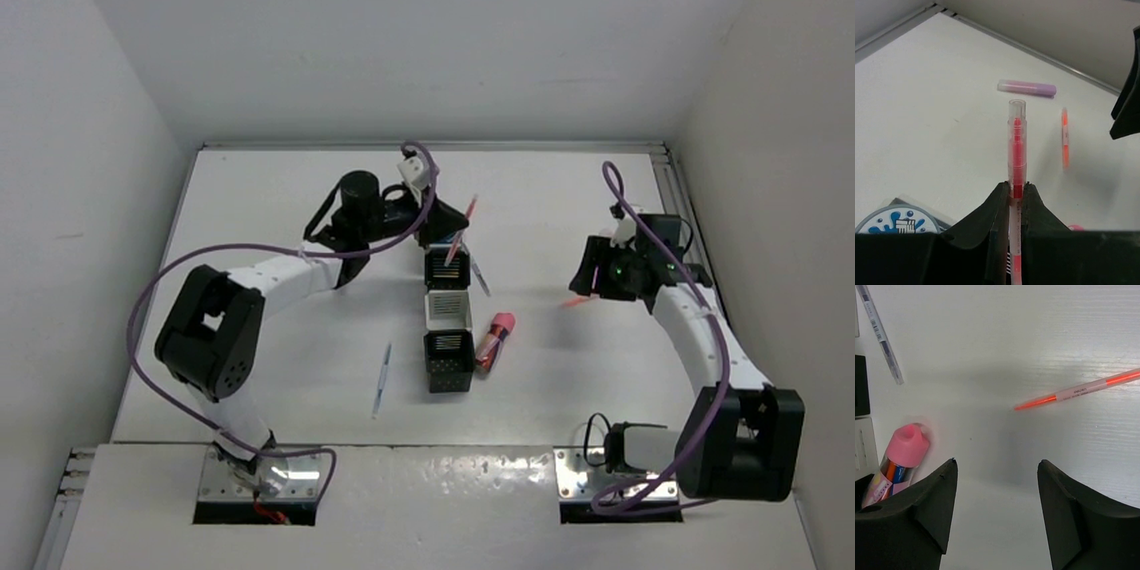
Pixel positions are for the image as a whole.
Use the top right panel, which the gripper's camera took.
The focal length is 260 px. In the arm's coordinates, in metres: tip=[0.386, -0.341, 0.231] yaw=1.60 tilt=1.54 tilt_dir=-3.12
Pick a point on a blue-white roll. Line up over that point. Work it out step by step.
Blue-white roll: pixel (895, 221)
Going straight down, the gripper lands at: (1014, 191)
Offset right in the picture ≈ -0.082 m
Offset up in the picture ≈ 0.007 m, after correcting for the viewing angle (in raw pixels, the point is below the landing spot)
Picture right, in the arm's axes = (cos(yaw), sin(yaw)) = (cos(1.60), sin(1.60)) = (-0.029, 1.000)
Picture up, in the arm's axes = (-sin(yaw), cos(yaw)) = (-1.000, -0.029)
Move = offset right × picture right + offset up × picture up = -0.082 × (-0.029, 1.000) + 0.007 × (-1.000, -0.029) = (-0.005, -0.082) m
Goal = tip + move = (0.386, -0.341) + (-0.005, -0.082) = (0.381, -0.423) m
Distance to move = √((-0.005)² + (-0.082)²) = 0.082 m
Already lined up (within 0.02 m)? 0.082 ≥ 0.02, so no
